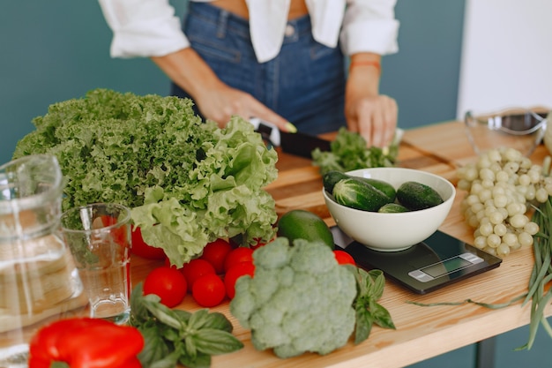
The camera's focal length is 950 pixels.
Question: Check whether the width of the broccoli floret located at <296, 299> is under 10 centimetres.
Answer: No

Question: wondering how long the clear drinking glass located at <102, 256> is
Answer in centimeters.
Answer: 13.8

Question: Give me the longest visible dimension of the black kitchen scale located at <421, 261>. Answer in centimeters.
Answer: 20.6

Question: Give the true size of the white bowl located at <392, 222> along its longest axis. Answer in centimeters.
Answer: 14.6

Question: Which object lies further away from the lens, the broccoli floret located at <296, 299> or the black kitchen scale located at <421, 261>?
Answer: black kitchen scale

